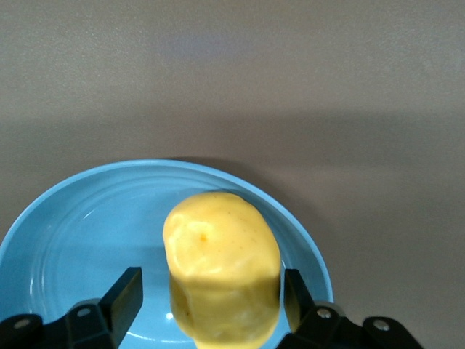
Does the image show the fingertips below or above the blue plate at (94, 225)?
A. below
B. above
A
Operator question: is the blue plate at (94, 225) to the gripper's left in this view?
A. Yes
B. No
A
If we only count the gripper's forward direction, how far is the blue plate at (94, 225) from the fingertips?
0.9 centimetres
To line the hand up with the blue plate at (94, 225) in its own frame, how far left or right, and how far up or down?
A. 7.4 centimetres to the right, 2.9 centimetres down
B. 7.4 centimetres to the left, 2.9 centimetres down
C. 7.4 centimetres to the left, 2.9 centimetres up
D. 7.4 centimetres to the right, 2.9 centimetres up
C
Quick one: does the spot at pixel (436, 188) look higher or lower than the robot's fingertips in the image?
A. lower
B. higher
B
